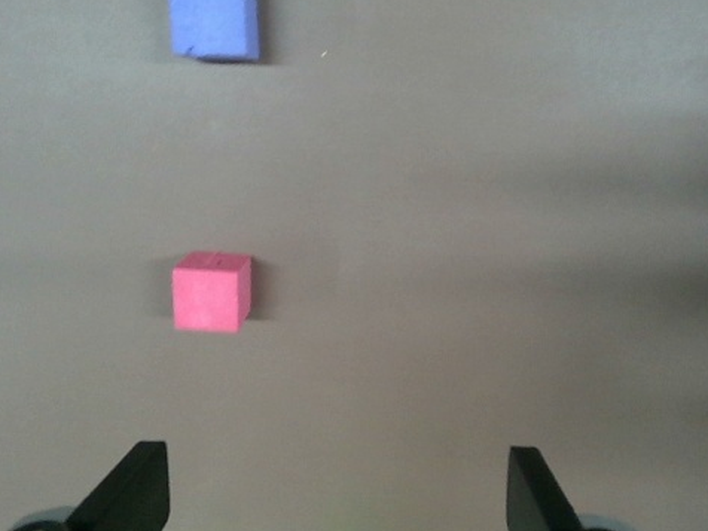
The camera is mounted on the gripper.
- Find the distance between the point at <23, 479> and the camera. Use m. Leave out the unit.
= 0.668
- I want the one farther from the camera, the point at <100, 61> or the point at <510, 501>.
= point at <100, 61>
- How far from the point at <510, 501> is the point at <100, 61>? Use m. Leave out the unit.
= 0.540
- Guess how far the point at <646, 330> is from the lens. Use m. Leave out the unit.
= 0.596
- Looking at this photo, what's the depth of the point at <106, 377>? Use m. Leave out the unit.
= 0.629
